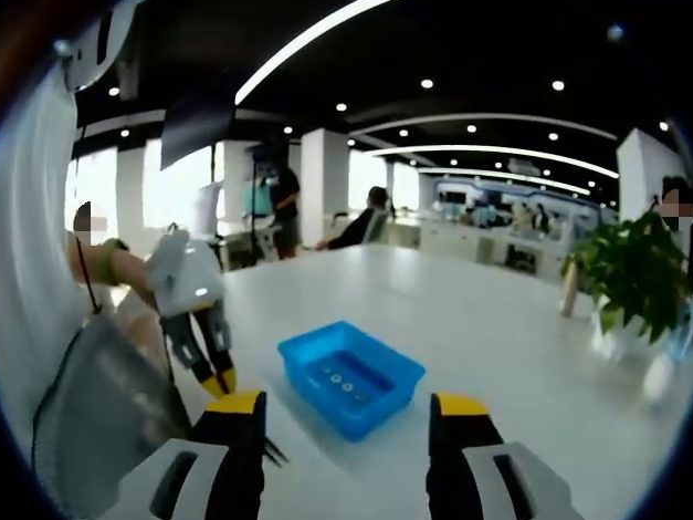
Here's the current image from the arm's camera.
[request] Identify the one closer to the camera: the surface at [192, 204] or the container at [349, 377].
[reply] The container at [349, 377] is the nearer one.
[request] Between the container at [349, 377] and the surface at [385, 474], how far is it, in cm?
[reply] It comes to 16 cm.
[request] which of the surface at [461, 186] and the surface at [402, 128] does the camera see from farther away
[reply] I think the surface at [461, 186].
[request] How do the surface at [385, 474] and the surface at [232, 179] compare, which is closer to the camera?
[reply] That would be the surface at [385, 474].
